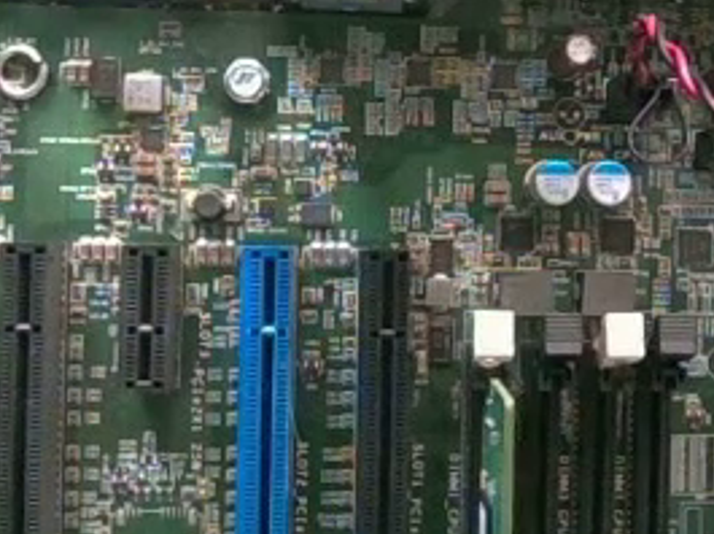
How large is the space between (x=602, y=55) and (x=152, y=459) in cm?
10.9

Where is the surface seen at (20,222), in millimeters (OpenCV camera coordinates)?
(-59, -8, 194)

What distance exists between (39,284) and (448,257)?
0.071 metres

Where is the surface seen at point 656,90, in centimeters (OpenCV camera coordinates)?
(5.1, -3.0, 17.4)

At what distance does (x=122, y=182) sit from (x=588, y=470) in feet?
0.323

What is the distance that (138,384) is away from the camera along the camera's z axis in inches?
7.37

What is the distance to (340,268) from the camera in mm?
194

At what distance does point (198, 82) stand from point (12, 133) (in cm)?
3.4

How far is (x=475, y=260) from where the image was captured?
0.194 metres

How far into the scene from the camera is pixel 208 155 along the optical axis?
7.63 inches

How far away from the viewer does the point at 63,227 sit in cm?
19.4

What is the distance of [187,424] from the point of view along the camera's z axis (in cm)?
19.5

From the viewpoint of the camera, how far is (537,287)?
0.191 meters

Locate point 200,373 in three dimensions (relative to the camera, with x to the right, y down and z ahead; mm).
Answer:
(-27, 19, 195)

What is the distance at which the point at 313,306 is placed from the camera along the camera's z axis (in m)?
0.194

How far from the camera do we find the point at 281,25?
0.633 feet

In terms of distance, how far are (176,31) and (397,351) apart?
0.070 metres
